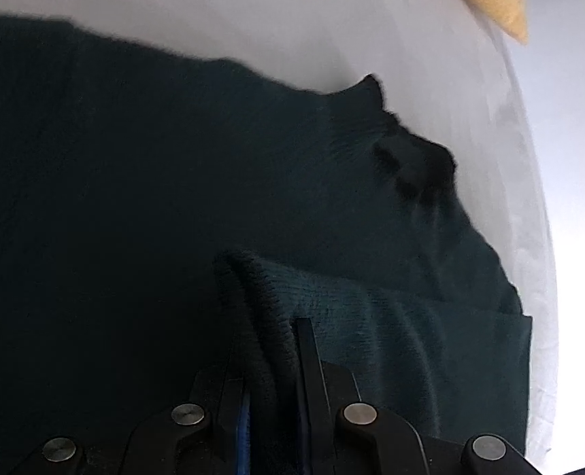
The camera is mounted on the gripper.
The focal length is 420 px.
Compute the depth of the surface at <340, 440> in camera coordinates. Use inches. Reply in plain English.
I'd say 3.1 inches.
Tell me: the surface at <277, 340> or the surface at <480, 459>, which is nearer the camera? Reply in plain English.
The surface at <480, 459>, it seems.
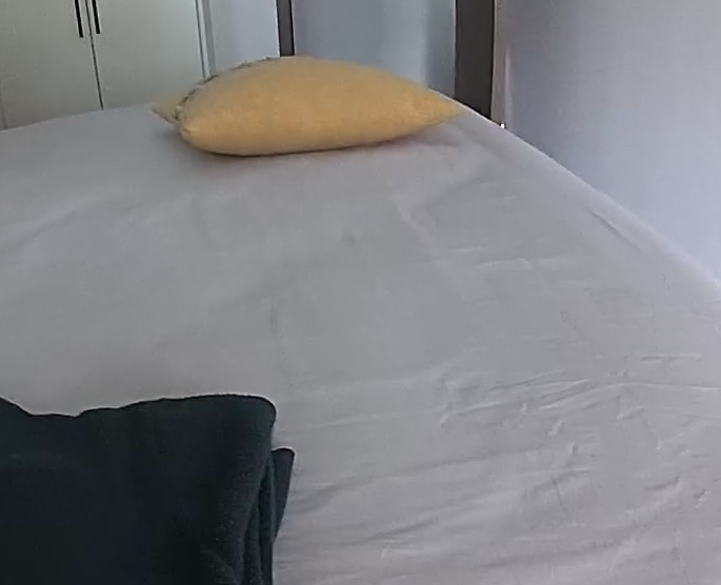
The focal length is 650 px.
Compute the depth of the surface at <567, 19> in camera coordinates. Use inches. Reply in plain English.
I'd say 91.9 inches.
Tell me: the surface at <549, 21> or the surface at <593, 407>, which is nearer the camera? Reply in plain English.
The surface at <593, 407>, it seems.
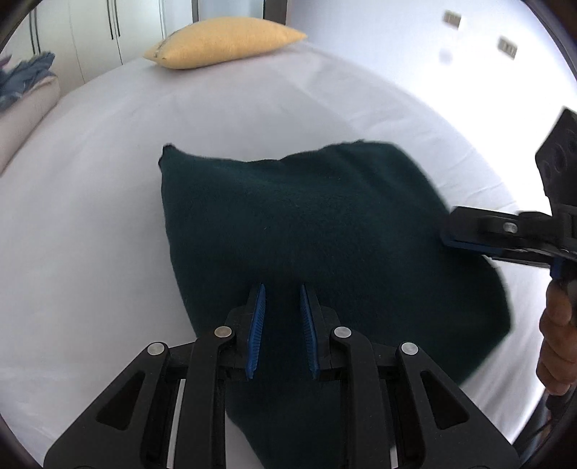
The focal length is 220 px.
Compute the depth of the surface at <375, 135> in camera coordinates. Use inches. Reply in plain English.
I'd say 16.2 inches.
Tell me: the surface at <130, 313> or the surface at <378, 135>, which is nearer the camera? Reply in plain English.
The surface at <130, 313>, it seems.
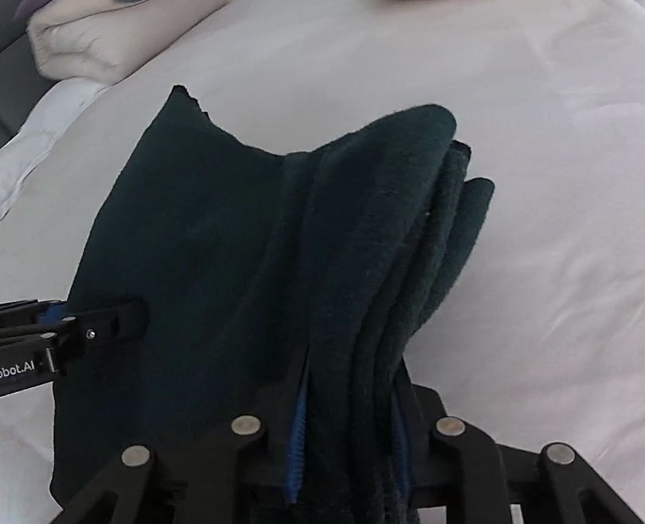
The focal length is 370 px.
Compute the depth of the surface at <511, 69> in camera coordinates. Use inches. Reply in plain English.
I'd say 14.2 inches.
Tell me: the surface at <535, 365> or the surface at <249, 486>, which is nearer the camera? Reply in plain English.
The surface at <249, 486>, it seems.
